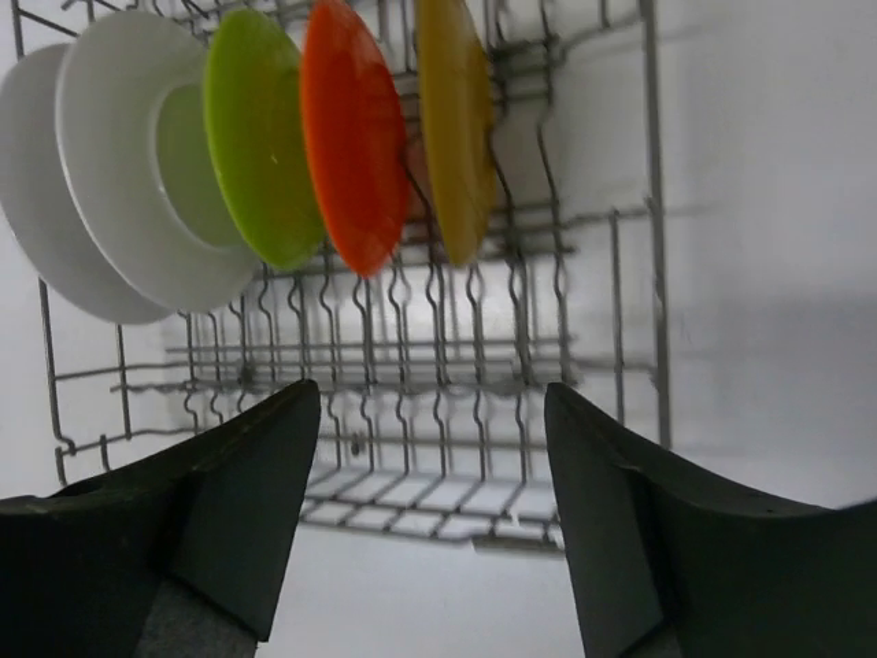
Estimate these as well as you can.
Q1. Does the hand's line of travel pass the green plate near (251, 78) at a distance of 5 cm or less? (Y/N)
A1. N

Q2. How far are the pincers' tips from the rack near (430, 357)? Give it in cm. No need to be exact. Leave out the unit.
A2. 23

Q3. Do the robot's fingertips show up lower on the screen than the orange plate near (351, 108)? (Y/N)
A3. Y

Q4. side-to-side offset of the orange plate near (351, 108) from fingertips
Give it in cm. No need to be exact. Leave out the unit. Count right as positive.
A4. -5

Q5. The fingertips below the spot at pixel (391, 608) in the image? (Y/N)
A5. N

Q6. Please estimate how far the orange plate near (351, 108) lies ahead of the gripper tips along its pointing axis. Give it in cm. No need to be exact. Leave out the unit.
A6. 18

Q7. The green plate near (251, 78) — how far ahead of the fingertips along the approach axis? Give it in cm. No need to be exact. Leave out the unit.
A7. 20

